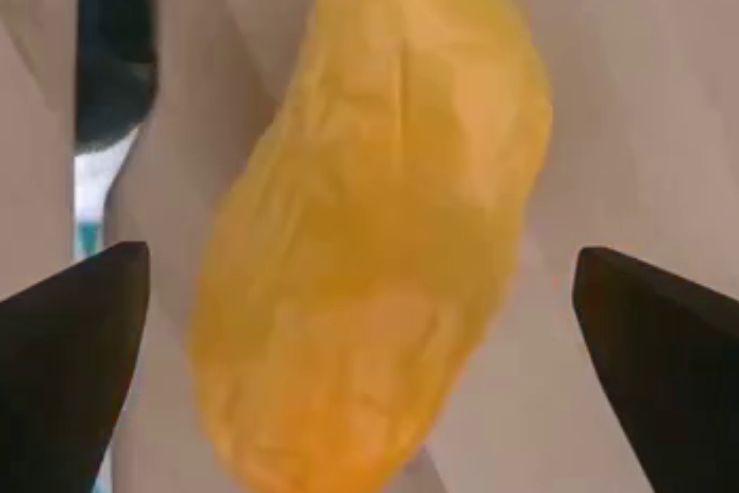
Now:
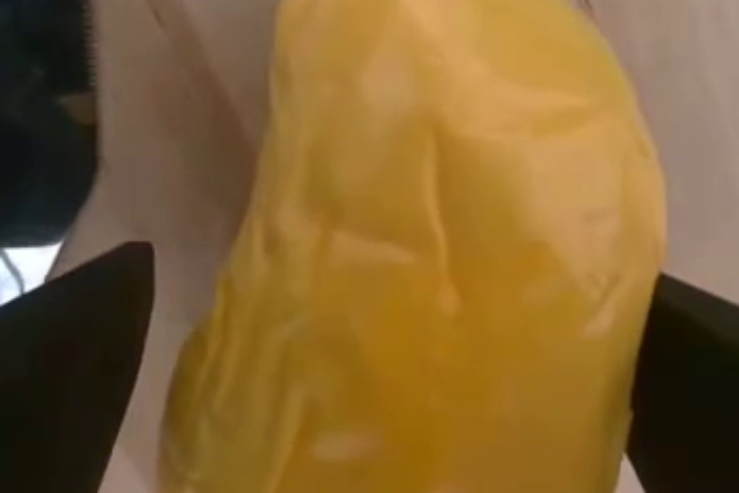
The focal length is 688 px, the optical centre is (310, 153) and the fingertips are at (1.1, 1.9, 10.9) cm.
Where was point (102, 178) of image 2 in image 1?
[159, 102]
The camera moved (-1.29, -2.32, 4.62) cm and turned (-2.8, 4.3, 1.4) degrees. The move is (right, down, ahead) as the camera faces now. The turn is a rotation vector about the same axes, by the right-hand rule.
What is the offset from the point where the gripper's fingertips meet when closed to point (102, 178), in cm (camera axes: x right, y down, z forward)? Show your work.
Match in image 1: (159, 102)
Lens distortion: small
With the camera's turn undone = (159, 102) rotated by (2.8, -4.3, -1.4) degrees = (101, 71)
Disparity in y = 71 − 178 = -107 px
Pixels from centre = 71 − 153 = -82 px
Depth = (focal length × move down − pixels from centre × move ahead) ÷ disparity = (688 × (-2.32) − (-82) × 4.62) ÷ (-107) = (-1596.16 − (-378.84)) ÷ (-107) = -1217.32 ÷ (-107) = 11.4 cm
Right of the camera = (x − centre x) × depth ÷ focal length = (102 − 310) × 11.4 ÷ 688 = -3.4 cm
Down from the camera = (y − centre y) × depth ÷ focal length = (178 − 153) × 11.4 ÷ 688 = 0.4 cm
Offset = (right, down, depth) − fingertips = (-3.4, 0.4, 11.4) − (1.1, 1.9, 10.9) = (-4.5, -1.5, 0.5) cm
Would closing now pinch that exact spot? maybe
